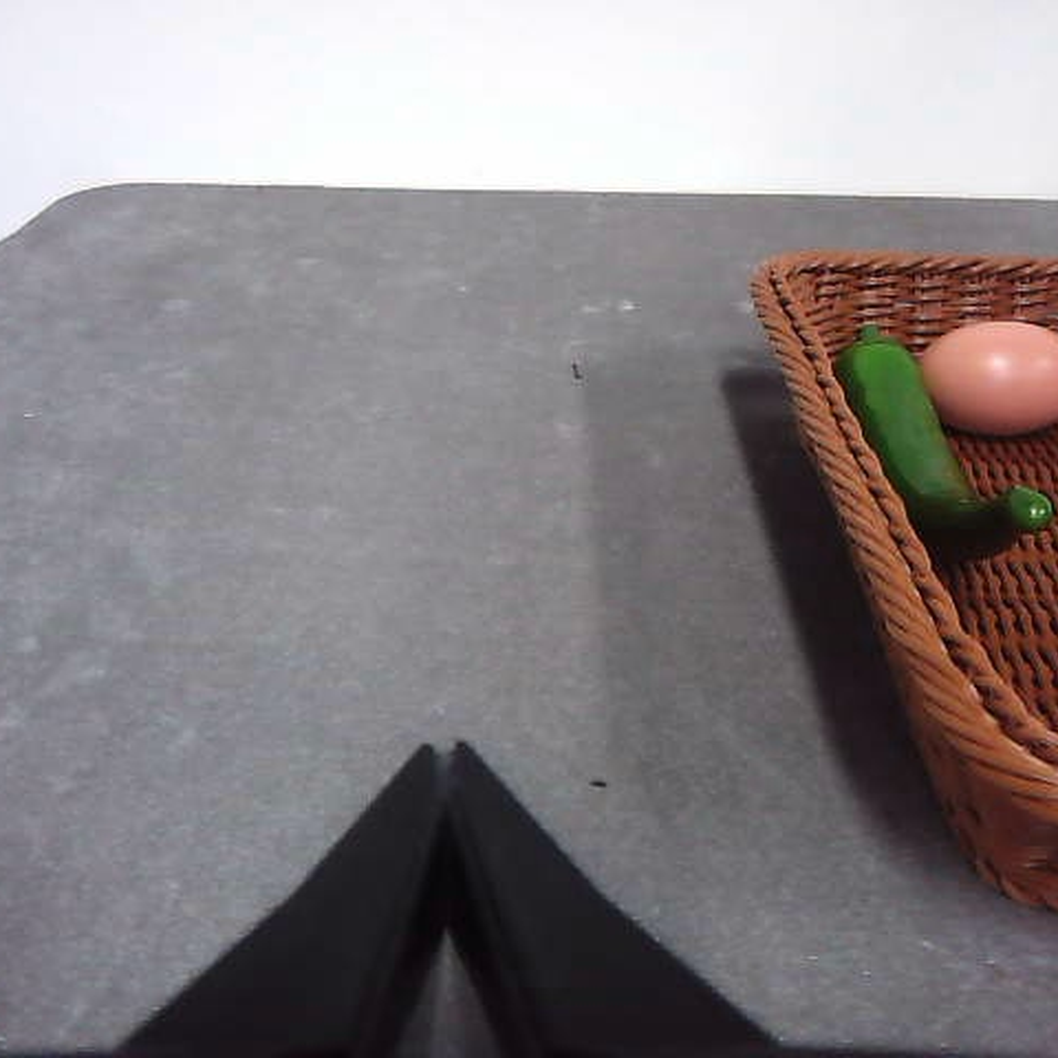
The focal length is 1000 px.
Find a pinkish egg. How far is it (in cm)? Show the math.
Location: (1003, 375)
Endpoints: (993, 322), (1021, 434)
Size in pixels = √((1021 - 993)² + (434 - 322)²) = 115 px
Actual size ≈ 4.3 cm
Distance from the camera = focal length × actual size / size in pixels = 1000 × 4.3 / 115 = 37.4 cm
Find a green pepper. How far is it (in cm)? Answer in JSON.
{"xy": [904, 430], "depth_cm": 34.5}
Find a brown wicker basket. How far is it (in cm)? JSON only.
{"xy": [959, 664], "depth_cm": 21.4}
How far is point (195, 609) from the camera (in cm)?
32.7
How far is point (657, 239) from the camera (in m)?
0.622
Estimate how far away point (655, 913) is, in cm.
23.6
